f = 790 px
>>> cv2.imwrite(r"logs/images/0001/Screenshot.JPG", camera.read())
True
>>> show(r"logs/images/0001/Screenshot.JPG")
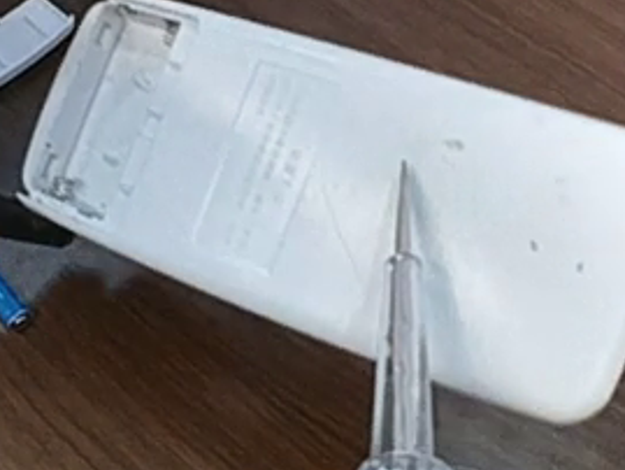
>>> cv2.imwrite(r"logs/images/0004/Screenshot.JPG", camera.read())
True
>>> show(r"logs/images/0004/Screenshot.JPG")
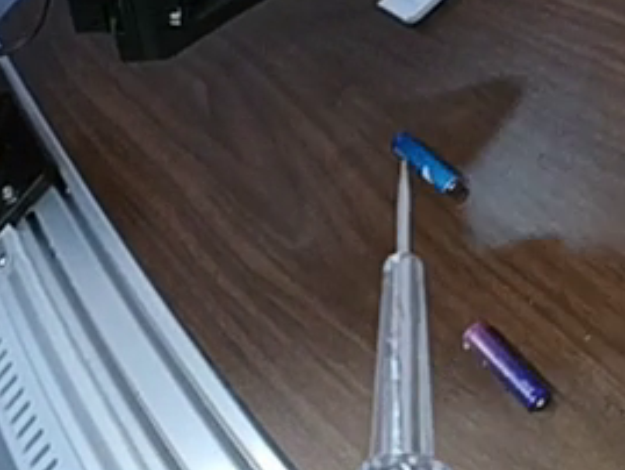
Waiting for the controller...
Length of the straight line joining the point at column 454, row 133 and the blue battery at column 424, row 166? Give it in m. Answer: 0.023 meters
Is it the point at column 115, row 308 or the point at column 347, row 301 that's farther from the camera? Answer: the point at column 115, row 308
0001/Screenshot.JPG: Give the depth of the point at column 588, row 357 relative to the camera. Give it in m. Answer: 0.125 meters
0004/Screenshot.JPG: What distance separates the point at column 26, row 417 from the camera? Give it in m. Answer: 0.422 meters
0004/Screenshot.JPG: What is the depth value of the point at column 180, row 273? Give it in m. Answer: 0.414 meters
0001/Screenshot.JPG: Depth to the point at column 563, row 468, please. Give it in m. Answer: 0.249 meters
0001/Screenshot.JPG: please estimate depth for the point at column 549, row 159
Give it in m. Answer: 0.130 meters
